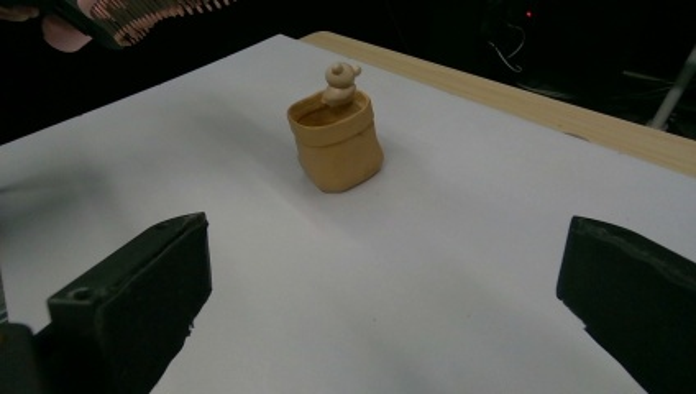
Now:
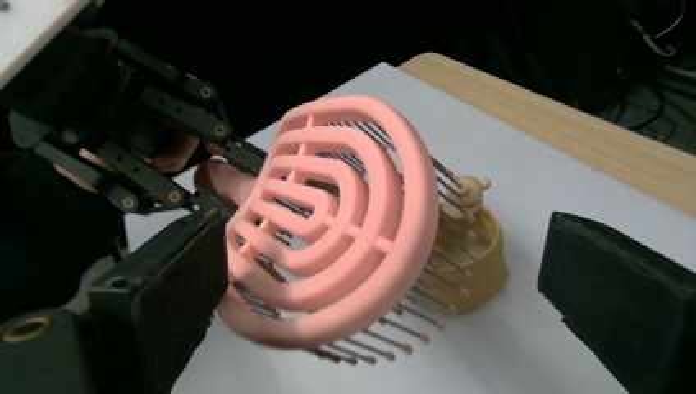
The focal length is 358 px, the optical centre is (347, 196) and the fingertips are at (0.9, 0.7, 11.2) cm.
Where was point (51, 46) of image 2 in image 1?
out of view
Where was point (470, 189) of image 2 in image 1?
[343, 69]
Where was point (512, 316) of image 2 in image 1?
[391, 191]
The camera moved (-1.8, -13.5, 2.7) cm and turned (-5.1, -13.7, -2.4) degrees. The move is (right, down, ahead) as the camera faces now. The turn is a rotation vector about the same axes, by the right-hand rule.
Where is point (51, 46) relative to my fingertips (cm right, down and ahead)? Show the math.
Match in image 1: out of view, so can't triangulate
Estimated depth ≈ 15.1 cm
Right of the camera = (x - centre x) × depth / focal length = (51 - 347) × 15.1 / 358 = -12.5 cm
Down from the camera = (y - centre y) × depth / focal length = (46 - 196) × 15.1 / 358 = -6.3 cm
From the fingertips = (right, down, depth) - fingertips = (-12.5, -6.3, 15.1) - (0.9, 0.7, 11.2) = (-13.4, -7.0, 3.9) cm
Would the fingertips close on that exact spot? no
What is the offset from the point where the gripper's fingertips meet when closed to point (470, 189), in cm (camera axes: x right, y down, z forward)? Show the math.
Match in image 1: (343, 69)
Lens distortion: small
With the camera's turn undone = (343, 69) rotated by (5.1, 13.7, 2.4) degrees = (438, 29)
Parallax in y = 29 - 189 = -160 px
Pixels from centre = 29 - 196 = -167 px
Depth = (focal length × move down - pixels from centre × move ahead) / parallax = (358 × (-13.5) - (-167) × 2.7) / (-160) = (-4833 - (-450.9)) / (-160) = -4382.1 / (-160) = 27.4 cm
Right of the camera = (x - centre x) × depth / focal length = (470 - 347) × 27.4 / 358 = 9.4 cm
Down from the camera = (y - centre y) × depth / focal length = (189 - 196) × 27.4 / 358 = -0.5 cm
From the fingertips = (right, down, depth) - fingertips = (9.4, -0.5, 27.4) - (0.9, 0.7, 11.2) = (8.5, -1.2, 16.2) cm
Would the fingertips close on that exact spot? no
